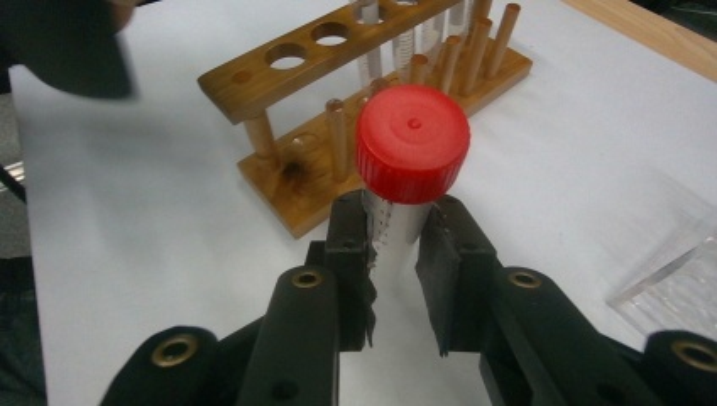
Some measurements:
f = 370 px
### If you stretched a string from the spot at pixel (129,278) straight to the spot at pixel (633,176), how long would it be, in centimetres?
Just about 33.1 centimetres.

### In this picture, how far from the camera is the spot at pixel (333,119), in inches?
It's about 7.5 inches away.

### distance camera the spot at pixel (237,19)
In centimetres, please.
The camera is 37.7 centimetres from the spot at pixel (237,19).

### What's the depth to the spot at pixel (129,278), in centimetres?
21.6 centimetres, roughly.

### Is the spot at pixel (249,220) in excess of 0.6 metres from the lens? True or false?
False.

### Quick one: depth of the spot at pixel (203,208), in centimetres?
It's about 24.3 centimetres away.

